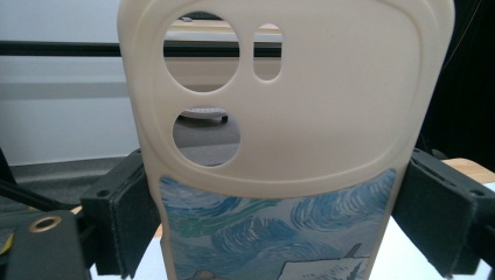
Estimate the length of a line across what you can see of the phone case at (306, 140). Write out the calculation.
True size ≈ 7.5 cm
Edges: (139, 140), (416, 140)
Size in pixels = 416 - 139 = 277 px
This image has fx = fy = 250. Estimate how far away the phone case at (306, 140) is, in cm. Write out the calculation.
Distance = focal length · true size / size in pixels = 250 · 7.5 / 277 = 6.8 cm
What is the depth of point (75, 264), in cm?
4.9
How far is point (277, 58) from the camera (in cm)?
133.4
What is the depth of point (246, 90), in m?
0.061
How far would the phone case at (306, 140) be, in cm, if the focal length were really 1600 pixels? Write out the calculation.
Distance = focal length · true size / size in pixels = 1600 · 7.5 / 277 = 43.3 cm
